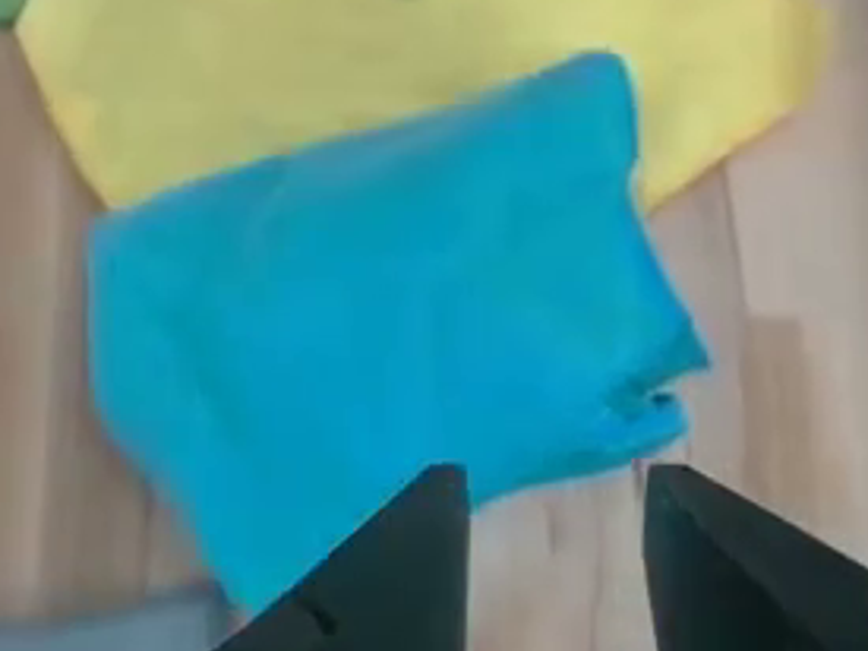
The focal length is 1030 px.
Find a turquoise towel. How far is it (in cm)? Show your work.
Pixel: (386, 308)
Edges: (116, 433), (652, 254)
Size in the image = √((652 − 116)² + (433 − 254)²) = 565 px
True size ≈ 20.2 cm
Distance from the camera = focal length × true size / size in the image = 1030 × 20.2 / 565 = 36.8 cm
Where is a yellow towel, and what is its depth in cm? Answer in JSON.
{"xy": [219, 36], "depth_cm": 39.8}
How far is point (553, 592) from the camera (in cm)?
36.7
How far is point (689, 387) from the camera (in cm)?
39.9
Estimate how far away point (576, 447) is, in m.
0.366
